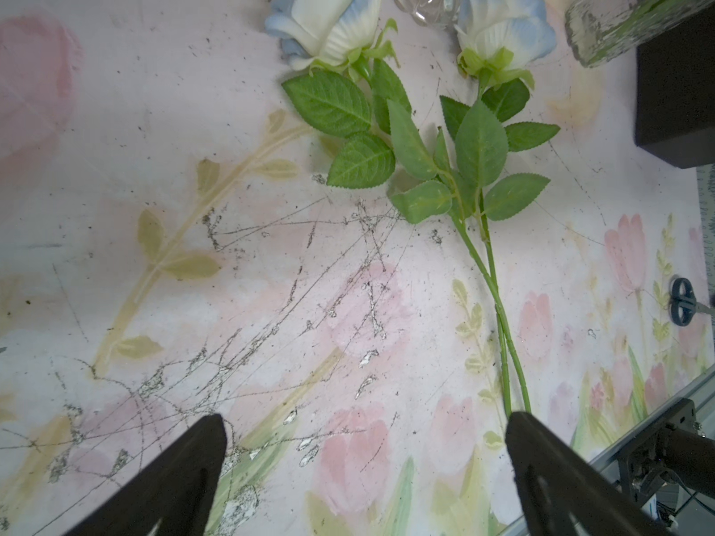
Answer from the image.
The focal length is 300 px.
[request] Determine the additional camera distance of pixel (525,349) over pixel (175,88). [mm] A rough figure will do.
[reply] Roughly 127 mm.
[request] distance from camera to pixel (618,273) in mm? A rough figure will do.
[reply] Roughly 383 mm.
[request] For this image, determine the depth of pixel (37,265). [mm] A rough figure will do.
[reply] Roughly 155 mm.
